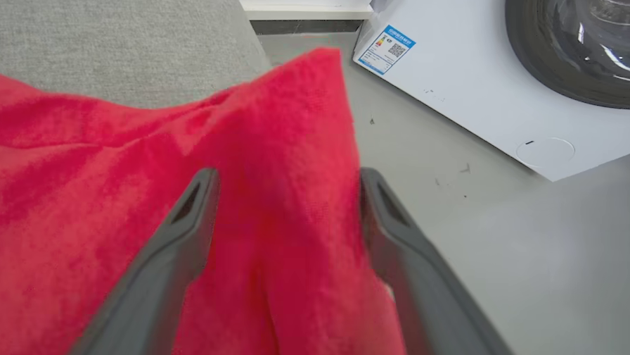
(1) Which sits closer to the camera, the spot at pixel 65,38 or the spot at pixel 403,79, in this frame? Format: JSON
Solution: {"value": "spot at pixel 65,38"}
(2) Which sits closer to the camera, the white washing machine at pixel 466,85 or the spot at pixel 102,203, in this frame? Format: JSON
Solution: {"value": "spot at pixel 102,203"}
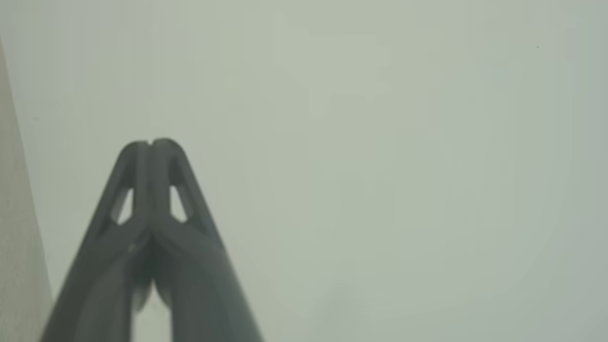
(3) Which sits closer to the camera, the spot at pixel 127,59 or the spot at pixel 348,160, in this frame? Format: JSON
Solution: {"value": "spot at pixel 127,59"}
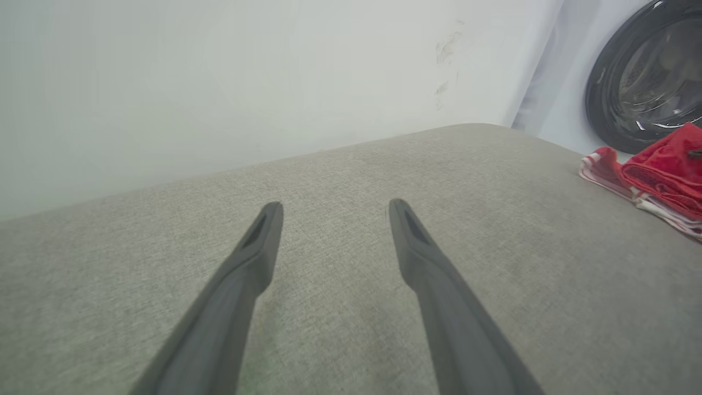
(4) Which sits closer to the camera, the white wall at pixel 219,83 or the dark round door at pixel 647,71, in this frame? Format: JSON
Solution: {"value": "white wall"}
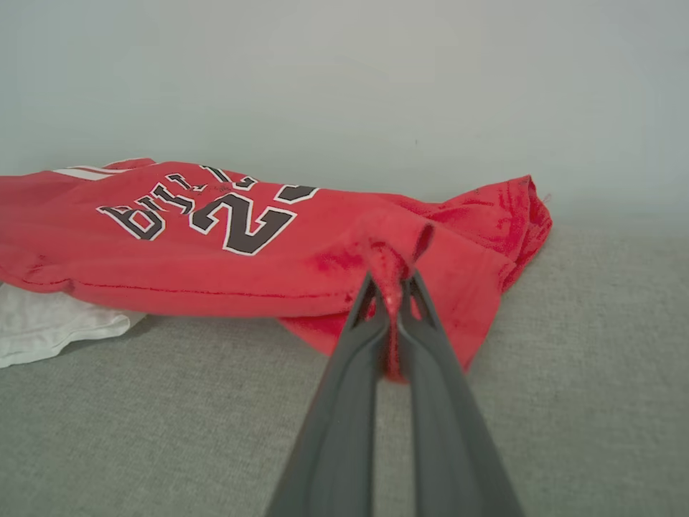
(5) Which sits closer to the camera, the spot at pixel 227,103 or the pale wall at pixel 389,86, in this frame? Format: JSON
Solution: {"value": "pale wall at pixel 389,86"}
